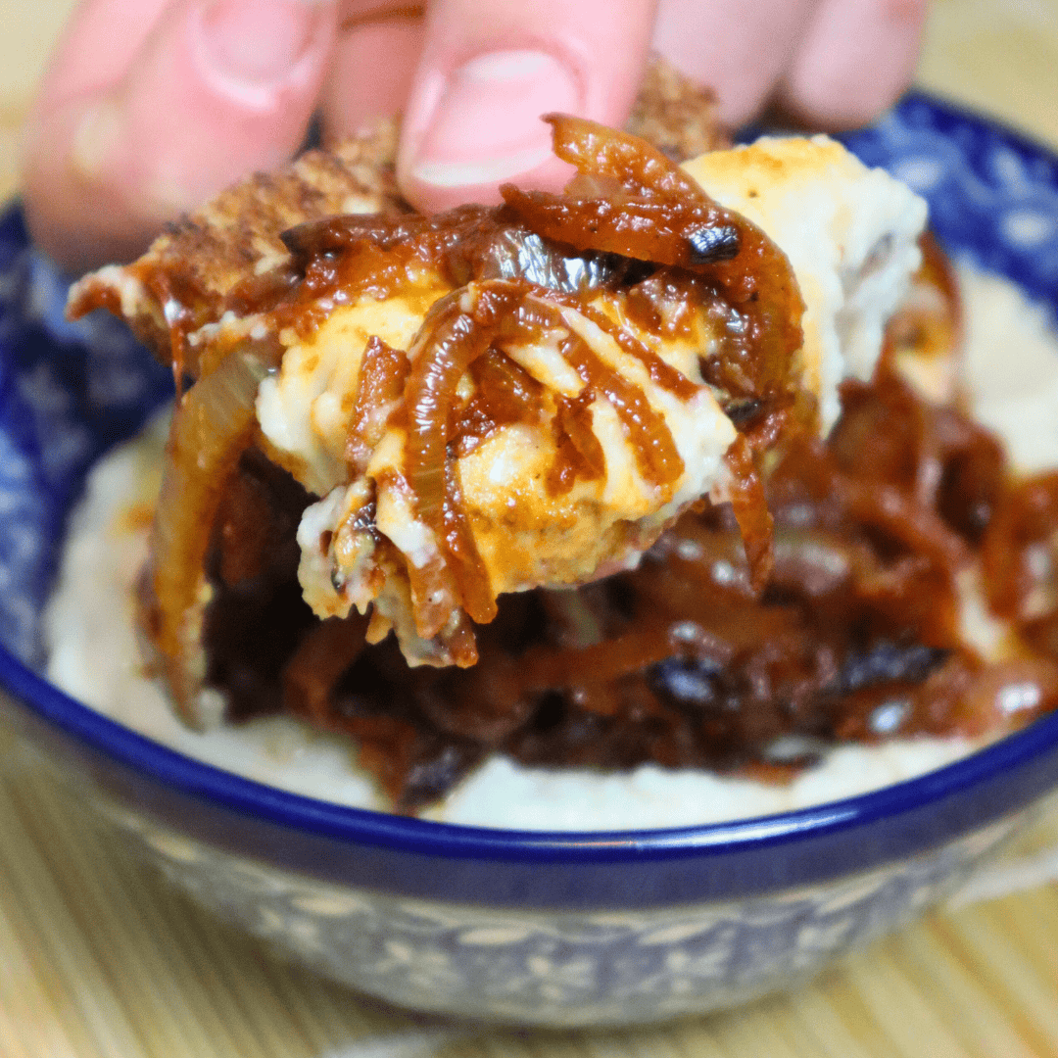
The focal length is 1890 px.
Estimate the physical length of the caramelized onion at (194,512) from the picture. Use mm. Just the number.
34
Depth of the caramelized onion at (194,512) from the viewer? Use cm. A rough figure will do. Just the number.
18
